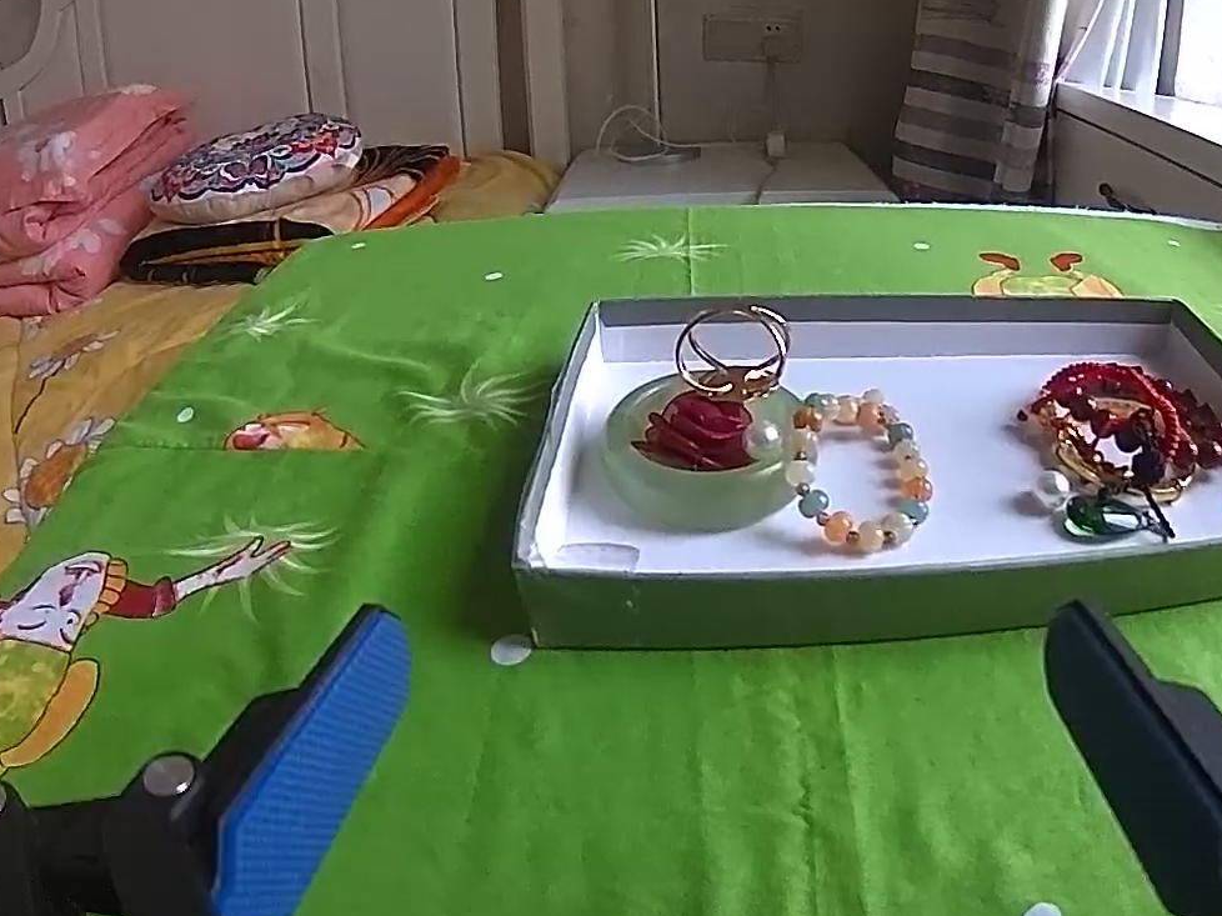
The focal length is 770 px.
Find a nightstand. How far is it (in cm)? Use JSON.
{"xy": [734, 173], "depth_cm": 120.8}
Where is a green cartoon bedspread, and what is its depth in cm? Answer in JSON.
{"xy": [845, 895], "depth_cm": 14.9}
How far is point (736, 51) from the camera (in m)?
1.35
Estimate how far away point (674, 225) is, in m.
0.53
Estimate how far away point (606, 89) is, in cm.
135.9
